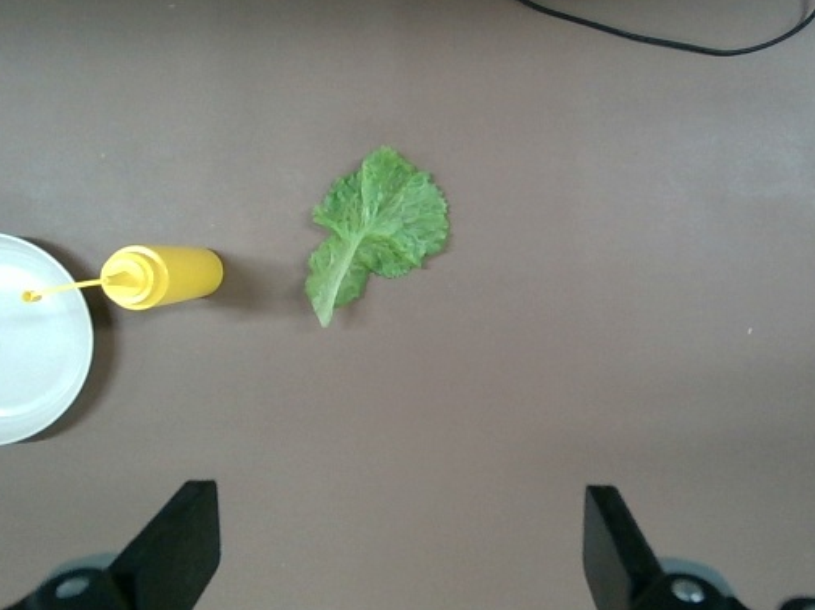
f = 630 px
How far is it from the fingertips to the leaf at pixel <384, 212>?
1. 27.9 cm
2. 17.7 cm
3. 69.8 cm
4. 44.1 cm
4. 44.1 cm

